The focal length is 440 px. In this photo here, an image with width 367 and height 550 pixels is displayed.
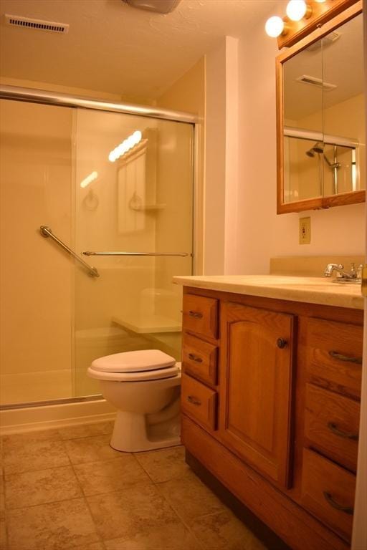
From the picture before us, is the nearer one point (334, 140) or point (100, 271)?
point (334, 140)

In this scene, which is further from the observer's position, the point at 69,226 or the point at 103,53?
the point at 69,226

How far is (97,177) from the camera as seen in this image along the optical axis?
8.85 ft

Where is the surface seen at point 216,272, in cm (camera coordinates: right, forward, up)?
(20, 262, 1)

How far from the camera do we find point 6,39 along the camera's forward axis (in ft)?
8.36

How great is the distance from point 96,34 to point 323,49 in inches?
51.8

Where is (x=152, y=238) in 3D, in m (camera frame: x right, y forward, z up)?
(-0.20, 2.84, 0.24)

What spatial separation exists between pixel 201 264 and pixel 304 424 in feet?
5.67

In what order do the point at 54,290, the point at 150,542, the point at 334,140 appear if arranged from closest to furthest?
the point at 150,542 → the point at 334,140 → the point at 54,290

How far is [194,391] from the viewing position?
1792mm

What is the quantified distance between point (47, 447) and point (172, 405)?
0.65 m

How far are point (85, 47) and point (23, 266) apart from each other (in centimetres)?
155

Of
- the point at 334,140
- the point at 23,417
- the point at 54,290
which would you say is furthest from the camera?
the point at 54,290

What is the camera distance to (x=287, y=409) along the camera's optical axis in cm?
122

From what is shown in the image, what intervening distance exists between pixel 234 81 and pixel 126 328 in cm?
159

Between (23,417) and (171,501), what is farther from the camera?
(23,417)

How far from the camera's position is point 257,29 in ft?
7.69

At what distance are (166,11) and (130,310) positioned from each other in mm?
1647

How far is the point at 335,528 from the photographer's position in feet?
3.45

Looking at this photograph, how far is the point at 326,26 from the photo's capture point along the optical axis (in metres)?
1.80

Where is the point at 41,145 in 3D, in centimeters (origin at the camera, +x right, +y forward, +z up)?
(-104, 325, 95)

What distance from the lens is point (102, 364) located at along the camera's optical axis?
2092 millimetres

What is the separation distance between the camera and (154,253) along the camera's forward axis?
283cm
